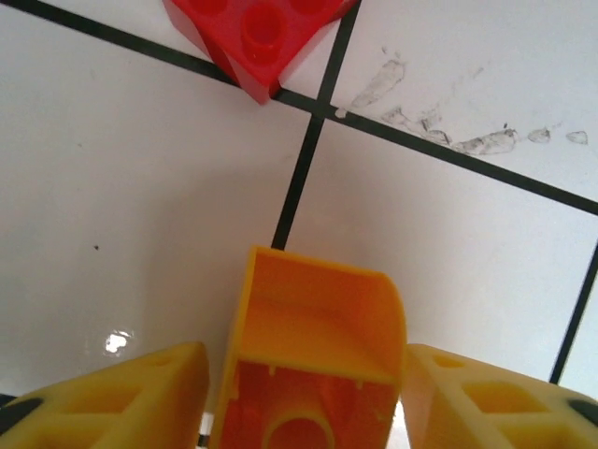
1. I'm trying to figure out how much farther back the orange-yellow brick located at (313, 318) is than the point at (41, 402). Any idea? A rough figure will do. Tell me briefly.
0.04 metres, approximately.
2. I'm trying to figure out how much farther back the point at (250, 163) is than the point at (394, 390). Any idea? A rough figure will do. Tell me briefly.
0.02 metres, approximately.
3. what's the real distance the red brick located at (262, 28) to the orange-yellow brick located at (313, 318)
A rough figure will do. Tell me briefly.
I get 0.07 metres.
4. Could you estimate how far the red brick located at (262, 28) is from the camera? A rough figure will do. Tell me briefly.
0.08 metres, roughly.
5. Quick check: how far is the point at (41, 402) from the point at (250, 163)? A rough figure will do. Tell me briefly.
Somewhere around 0.07 metres.
6. dist the point at (163, 234) to the point at (134, 155)? A rough figure will do. Tell me briefly.
I get 0.02 metres.
7. depth of the point at (163, 234)
A rough figure will do. Tell me briefly.
Looks like 0.10 metres.
